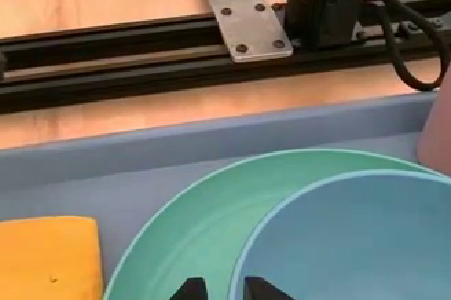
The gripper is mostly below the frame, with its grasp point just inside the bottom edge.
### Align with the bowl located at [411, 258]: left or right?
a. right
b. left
a.

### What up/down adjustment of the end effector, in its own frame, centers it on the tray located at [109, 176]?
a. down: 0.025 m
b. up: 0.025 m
a.

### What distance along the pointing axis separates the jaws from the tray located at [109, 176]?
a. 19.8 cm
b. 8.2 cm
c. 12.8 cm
a.

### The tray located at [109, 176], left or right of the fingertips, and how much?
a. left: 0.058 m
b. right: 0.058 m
a.

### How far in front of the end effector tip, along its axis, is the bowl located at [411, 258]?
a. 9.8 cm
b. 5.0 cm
a.

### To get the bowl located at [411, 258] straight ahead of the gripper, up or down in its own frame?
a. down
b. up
a.

